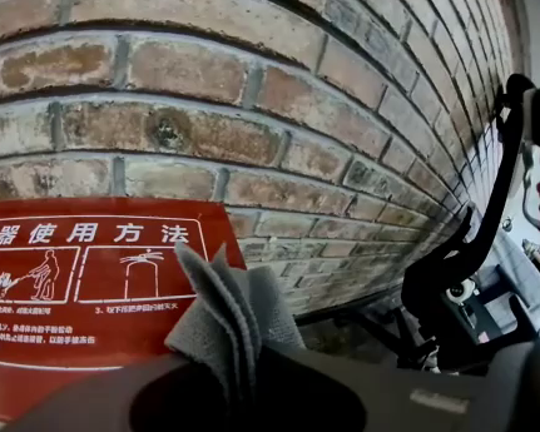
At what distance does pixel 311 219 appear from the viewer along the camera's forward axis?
34.0 cm

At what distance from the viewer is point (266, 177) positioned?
251mm

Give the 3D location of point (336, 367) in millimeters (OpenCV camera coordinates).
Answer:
(27, 53, 55)

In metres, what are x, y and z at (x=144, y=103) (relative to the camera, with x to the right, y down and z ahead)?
(-0.109, -0.111, 0.143)

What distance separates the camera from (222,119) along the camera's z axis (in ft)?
0.609

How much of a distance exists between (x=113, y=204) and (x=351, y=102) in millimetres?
303

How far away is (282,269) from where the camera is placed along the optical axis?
406 millimetres

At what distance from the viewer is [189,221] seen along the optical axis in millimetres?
171

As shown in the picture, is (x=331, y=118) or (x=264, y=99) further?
(x=331, y=118)

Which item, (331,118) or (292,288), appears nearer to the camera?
(331,118)

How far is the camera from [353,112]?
245mm

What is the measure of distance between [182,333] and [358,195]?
36.8 cm

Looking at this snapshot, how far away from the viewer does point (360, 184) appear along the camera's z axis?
1.110ft

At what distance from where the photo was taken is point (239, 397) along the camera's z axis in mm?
66

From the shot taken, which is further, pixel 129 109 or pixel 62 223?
pixel 129 109

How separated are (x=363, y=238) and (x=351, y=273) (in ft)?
0.601

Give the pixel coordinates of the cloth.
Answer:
(229, 314)

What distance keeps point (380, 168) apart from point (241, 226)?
27.1cm
